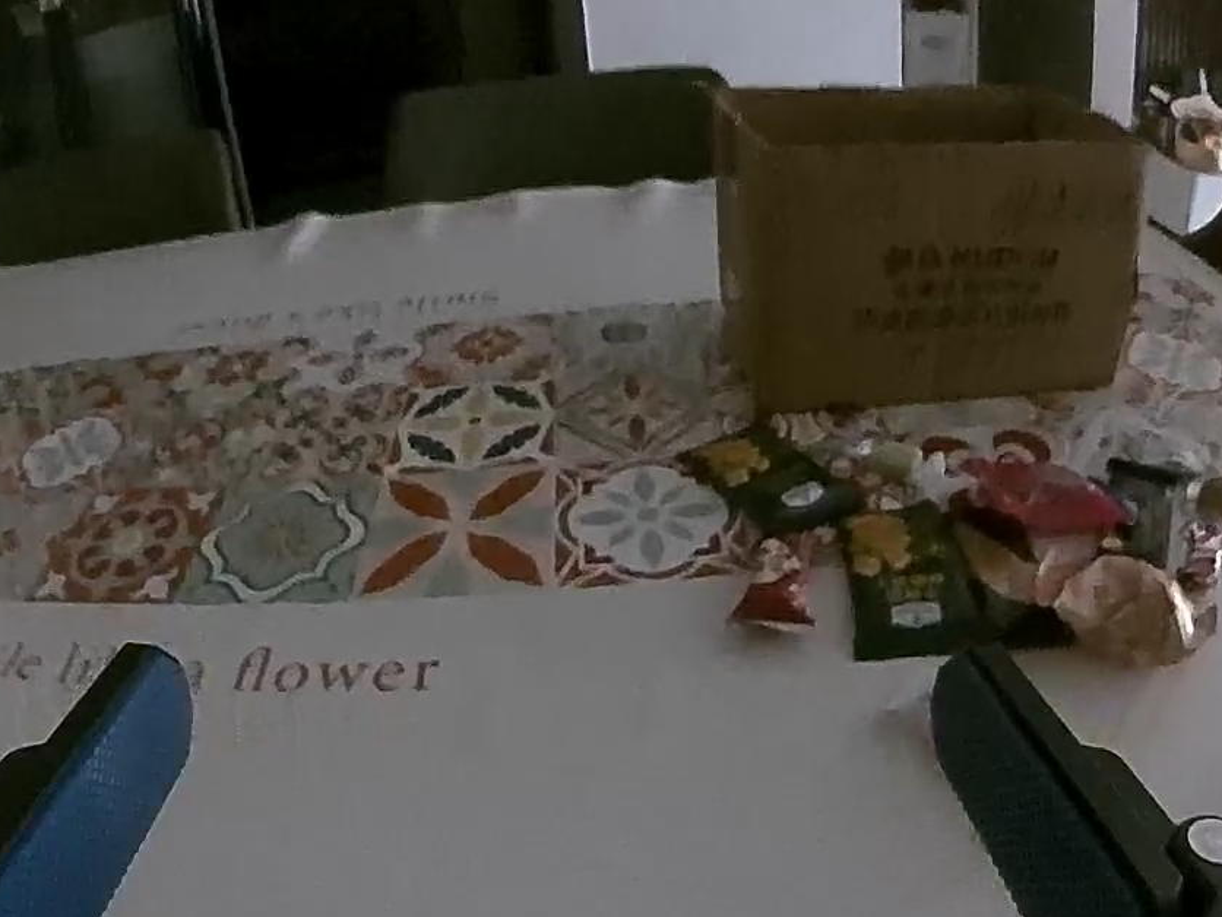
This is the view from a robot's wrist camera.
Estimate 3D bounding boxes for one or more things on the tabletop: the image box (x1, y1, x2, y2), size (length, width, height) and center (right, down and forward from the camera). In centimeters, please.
red snack packet: [729, 538, 816, 633], [5.6, 3.1, 2.0], [7.0, 5.1, 36.8] cm

